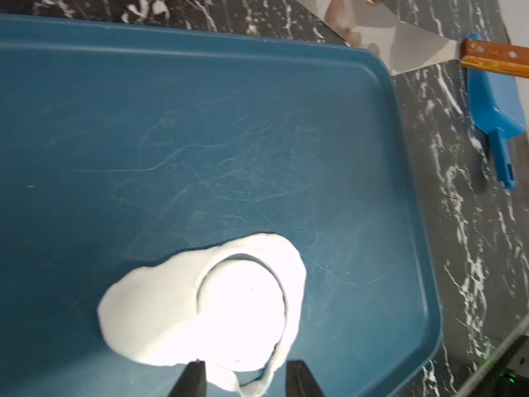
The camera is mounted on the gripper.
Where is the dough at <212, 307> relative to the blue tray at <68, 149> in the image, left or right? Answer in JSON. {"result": "right"}
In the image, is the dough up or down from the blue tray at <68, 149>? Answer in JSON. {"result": "down"}
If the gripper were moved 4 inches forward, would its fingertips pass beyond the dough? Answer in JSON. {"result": true}
